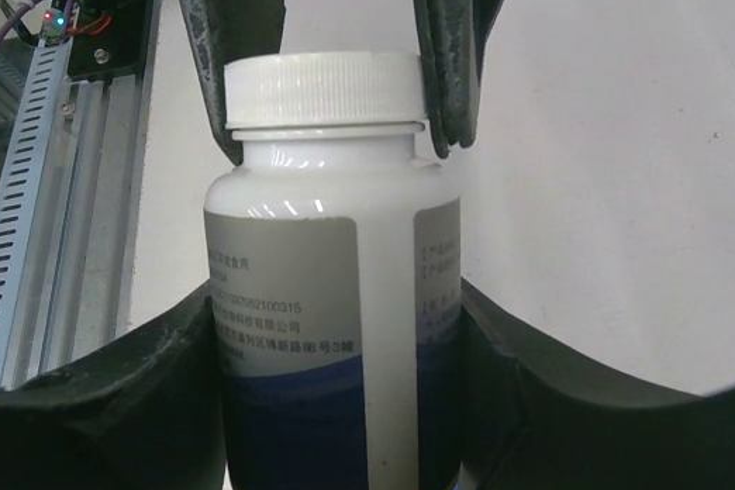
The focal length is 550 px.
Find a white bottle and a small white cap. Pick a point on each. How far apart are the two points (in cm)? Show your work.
White bottle: pixel (334, 228), depth ≈ 8.7 cm
Small white cap: pixel (337, 88), depth ≈ 8.8 cm
Gap across the image ≈ 2.2 cm
Depth gap = 8.8 − 8.7 = 0.1 cm
Straight-line distance = √(gap across the image² + depth gap²) = √(2.2² + 0.1²) = 2.2 cm
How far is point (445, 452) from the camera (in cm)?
10.4
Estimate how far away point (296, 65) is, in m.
0.087
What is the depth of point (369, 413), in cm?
9.3
